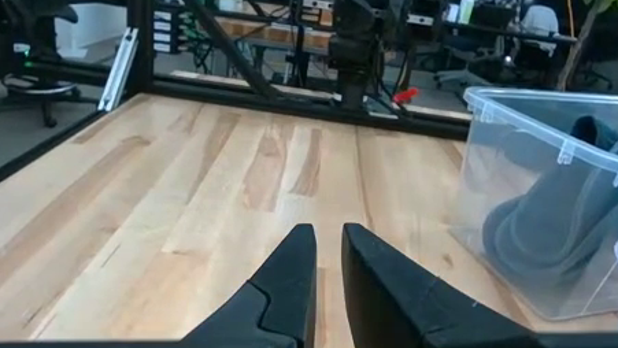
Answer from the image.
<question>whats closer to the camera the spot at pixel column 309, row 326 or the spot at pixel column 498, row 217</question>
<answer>spot at pixel column 309, row 326</answer>
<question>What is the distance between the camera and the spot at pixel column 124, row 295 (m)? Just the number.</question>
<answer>0.318</answer>
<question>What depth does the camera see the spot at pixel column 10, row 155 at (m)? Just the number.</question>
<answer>0.478</answer>
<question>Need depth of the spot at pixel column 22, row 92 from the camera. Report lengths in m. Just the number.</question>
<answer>2.621</answer>
